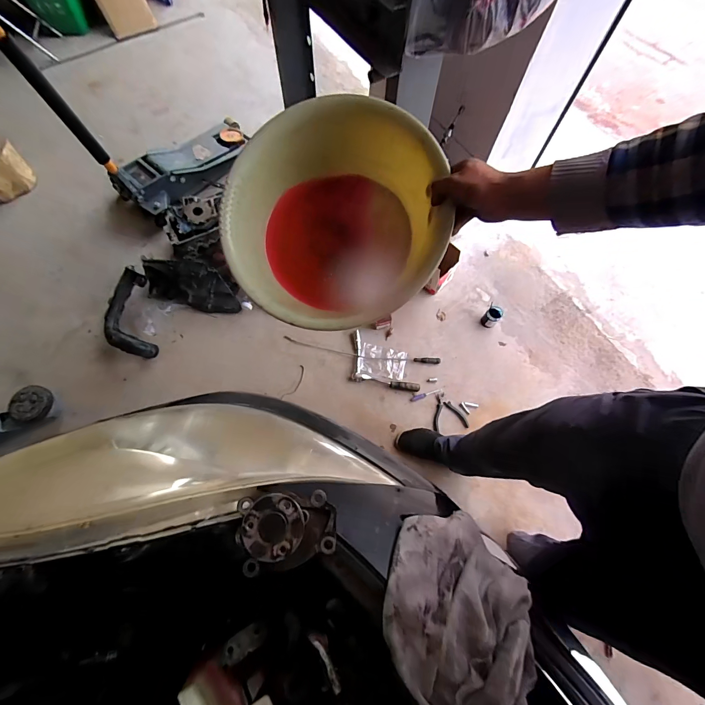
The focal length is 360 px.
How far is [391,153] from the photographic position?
1.994 feet

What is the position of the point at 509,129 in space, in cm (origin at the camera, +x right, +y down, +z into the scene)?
(50.4, -71.6, 116.0)

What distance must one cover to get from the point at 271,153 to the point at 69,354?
1189mm

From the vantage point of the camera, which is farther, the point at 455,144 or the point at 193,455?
the point at 455,144

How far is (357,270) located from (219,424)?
370 mm

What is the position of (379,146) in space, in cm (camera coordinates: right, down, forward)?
(4.5, -34.9, 61.1)

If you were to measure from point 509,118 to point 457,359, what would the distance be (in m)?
0.796

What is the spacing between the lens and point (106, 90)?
72.08 inches

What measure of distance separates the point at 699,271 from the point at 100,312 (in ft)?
8.341

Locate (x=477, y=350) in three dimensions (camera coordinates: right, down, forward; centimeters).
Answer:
(47.8, -0.7, 138.0)

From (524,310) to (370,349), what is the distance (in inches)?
25.66

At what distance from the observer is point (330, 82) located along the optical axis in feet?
6.146

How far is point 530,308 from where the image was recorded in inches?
57.42

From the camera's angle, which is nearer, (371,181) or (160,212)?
(371,181)

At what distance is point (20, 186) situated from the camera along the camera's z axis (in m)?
1.545

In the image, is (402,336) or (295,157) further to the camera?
(402,336)

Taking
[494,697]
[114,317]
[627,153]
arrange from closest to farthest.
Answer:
[494,697]
[627,153]
[114,317]

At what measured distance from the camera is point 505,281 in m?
1.475

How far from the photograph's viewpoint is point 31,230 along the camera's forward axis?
147.9 cm

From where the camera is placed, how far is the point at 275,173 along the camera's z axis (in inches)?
25.21

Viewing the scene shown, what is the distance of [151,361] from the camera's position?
4.267 feet

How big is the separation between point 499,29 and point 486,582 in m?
0.891

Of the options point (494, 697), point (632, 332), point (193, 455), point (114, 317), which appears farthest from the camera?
point (632, 332)
